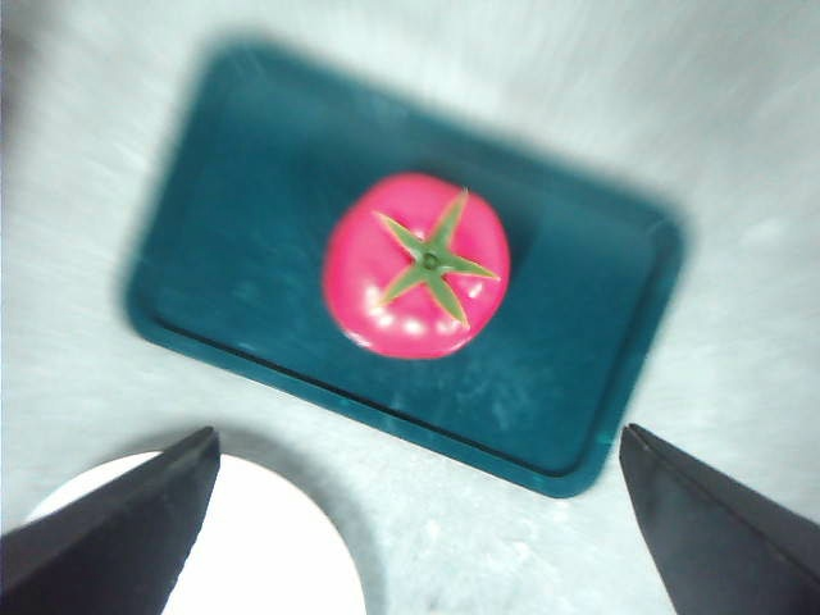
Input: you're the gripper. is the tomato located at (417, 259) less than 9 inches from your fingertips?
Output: Yep
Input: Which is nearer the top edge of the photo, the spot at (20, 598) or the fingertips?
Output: The fingertips
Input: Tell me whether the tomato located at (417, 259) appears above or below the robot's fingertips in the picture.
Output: Above
